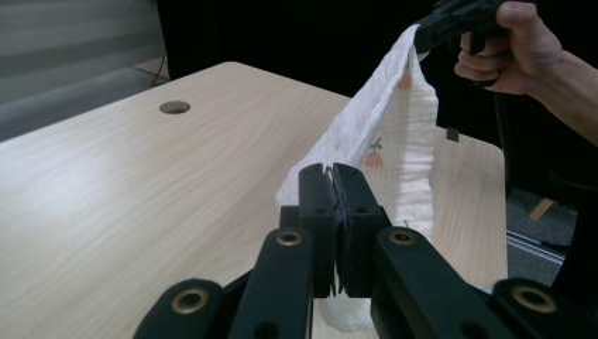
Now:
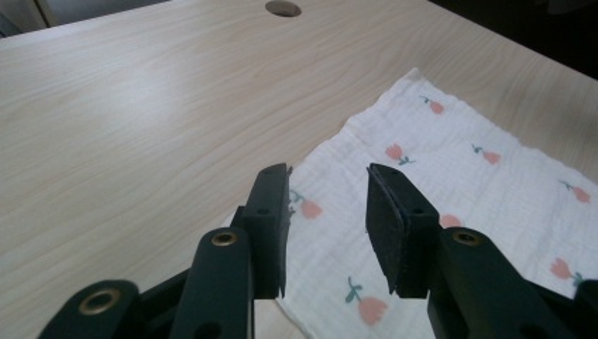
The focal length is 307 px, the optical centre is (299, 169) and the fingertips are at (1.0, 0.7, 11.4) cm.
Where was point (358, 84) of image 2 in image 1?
[234, 156]
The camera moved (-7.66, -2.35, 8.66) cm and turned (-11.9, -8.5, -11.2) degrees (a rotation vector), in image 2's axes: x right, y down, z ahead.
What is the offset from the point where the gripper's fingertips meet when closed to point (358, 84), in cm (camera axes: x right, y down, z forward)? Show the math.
Same point in image 1: (234, 156)
Lens distortion: small
Corrected for the turn = (234, 156) rotated by (11.9, 8.5, 11.2) degrees = (289, 84)
Disparity in x = 289 - 358 = -69 px
Pixels from centre = 289 - 299 = -10 px
Depth = (focal length * move right - pixels from centre * move ahead) / disparity = (307 * (-7.66) - (-10) * 8.66) / (-69) = (-2351.62 - (-86.6)) / (-69) = -2265.02 / (-69) = 32.8 cm
Right of the camera: about 6.4 cm
Down from the camera: about -9.2 cm
From the fingertips = (right, down, depth) - fingertips = (6.4, -9.2, 32.8) - (1.0, 0.7, 11.4) = (5.4, -9.9, 21.4) cm
Between the fingers? no
